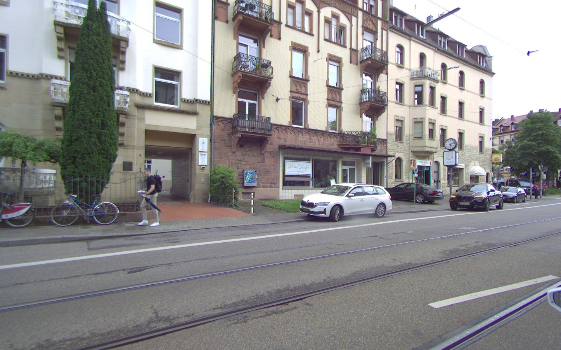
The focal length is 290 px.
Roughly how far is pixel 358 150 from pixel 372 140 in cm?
244

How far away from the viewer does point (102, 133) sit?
973 cm

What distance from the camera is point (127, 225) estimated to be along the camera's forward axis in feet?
29.6

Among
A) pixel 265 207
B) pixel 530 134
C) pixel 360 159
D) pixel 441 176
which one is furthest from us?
pixel 530 134

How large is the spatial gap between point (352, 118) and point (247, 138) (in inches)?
390

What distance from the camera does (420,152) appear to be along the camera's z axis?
28153mm

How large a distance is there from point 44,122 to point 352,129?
19.9 m

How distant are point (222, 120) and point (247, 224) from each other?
31.6ft

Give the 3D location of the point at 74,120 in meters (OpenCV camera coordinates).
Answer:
(-6.74, -1.77, 9.31)

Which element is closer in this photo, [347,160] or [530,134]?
[347,160]

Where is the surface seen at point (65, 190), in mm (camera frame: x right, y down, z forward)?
(-7112, 417, 9440)

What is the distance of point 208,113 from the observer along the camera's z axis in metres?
17.2

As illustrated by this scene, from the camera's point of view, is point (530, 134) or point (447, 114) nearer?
point (447, 114)

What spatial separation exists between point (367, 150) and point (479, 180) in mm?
22048

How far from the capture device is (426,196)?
2104 cm

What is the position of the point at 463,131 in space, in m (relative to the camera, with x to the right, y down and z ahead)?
(21.53, -5.18, 34.21)

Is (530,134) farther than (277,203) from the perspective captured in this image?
Yes

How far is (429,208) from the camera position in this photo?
17797 millimetres

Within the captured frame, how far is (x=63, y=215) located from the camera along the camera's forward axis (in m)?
8.74

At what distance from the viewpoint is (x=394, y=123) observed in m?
27.4

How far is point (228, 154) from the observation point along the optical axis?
18.1 m

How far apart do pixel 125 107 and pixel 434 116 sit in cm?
2730

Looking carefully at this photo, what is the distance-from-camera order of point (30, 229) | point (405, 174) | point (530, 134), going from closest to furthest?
point (30, 229) < point (405, 174) < point (530, 134)
